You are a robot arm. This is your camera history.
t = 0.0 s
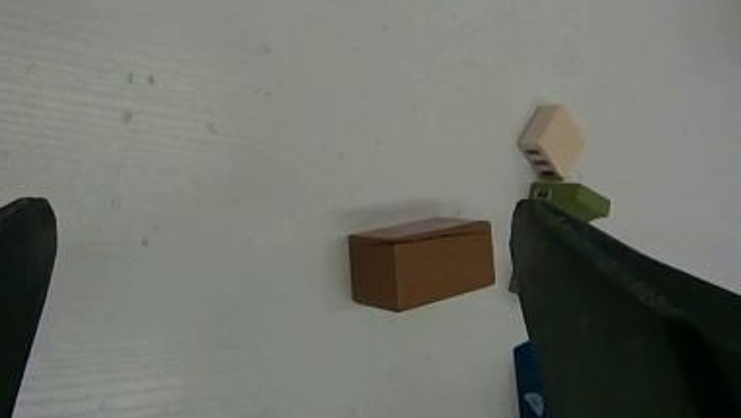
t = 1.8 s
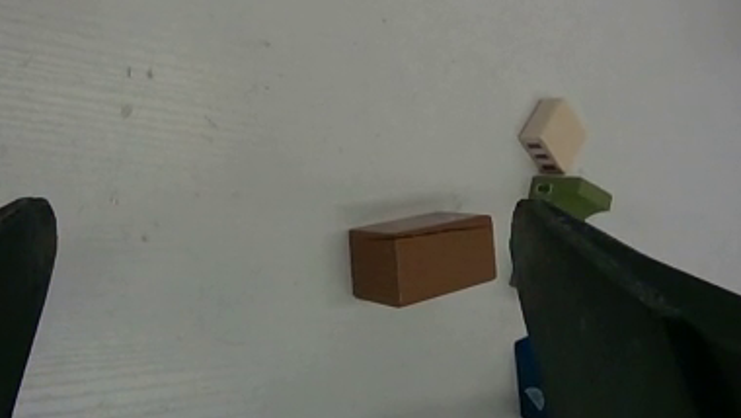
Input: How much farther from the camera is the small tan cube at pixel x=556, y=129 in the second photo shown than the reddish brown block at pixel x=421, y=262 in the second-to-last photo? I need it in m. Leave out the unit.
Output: 0.083
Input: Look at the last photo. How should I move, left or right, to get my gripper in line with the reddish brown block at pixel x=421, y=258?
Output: right
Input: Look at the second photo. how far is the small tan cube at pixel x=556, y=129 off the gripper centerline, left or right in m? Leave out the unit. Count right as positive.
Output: 0.136
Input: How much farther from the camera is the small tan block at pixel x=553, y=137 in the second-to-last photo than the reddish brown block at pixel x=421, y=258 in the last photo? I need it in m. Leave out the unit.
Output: 0.087
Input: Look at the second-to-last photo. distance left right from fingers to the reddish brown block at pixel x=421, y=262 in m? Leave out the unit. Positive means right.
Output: 0.053
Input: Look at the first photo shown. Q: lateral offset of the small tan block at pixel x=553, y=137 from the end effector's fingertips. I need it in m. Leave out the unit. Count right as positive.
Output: 0.134
